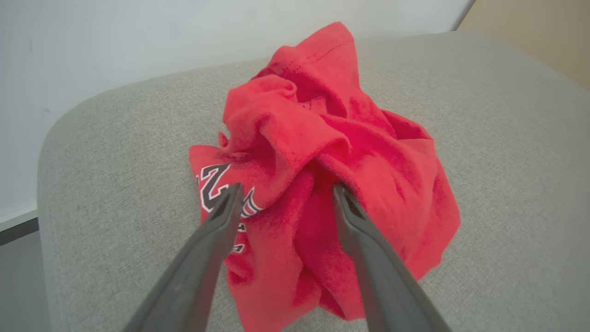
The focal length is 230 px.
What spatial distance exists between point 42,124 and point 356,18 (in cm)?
64.4

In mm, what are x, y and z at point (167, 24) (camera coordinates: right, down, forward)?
(-202, -253, 346)

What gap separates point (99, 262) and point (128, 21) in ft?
1.160

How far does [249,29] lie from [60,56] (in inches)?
11.67

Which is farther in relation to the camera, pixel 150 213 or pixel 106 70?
pixel 106 70

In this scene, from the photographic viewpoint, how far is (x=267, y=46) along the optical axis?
18.53 inches

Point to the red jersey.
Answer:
(332, 152)

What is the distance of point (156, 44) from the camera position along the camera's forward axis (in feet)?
1.171

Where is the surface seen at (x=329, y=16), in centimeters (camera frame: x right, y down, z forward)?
(7.5, -36.5, 48.2)

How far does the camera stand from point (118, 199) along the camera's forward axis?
0.166 m

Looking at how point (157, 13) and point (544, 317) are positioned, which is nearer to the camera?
point (544, 317)

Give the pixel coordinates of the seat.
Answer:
(506, 138)

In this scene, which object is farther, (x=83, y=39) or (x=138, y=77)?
(x=138, y=77)

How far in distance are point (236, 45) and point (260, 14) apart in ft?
0.235

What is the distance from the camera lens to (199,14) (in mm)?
361

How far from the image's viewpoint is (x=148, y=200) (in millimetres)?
166

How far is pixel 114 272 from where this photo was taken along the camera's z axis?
0.466 feet

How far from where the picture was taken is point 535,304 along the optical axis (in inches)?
6.77

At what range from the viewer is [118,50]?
1.095ft
